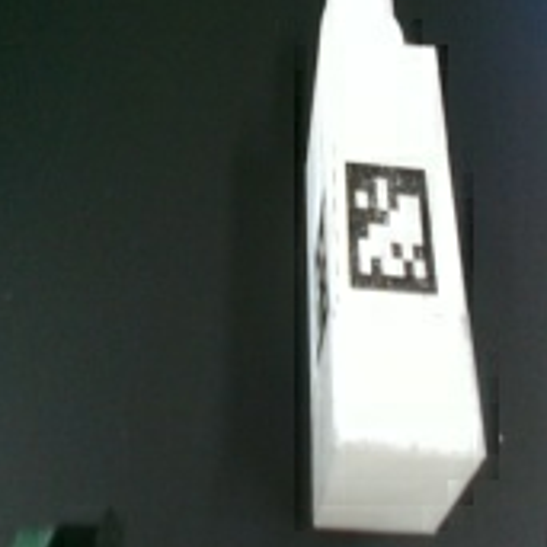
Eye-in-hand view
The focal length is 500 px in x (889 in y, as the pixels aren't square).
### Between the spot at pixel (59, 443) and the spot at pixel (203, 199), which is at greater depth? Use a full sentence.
Of the two, the spot at pixel (59, 443) and the spot at pixel (203, 199), the farther is the spot at pixel (203, 199).

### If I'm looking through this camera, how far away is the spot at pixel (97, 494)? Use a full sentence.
The picture puts the spot at pixel (97, 494) at a depth of 12.0 centimetres.

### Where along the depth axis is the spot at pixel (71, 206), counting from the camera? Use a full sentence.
The z-distance from the camera to the spot at pixel (71, 206) is 14.3 centimetres.

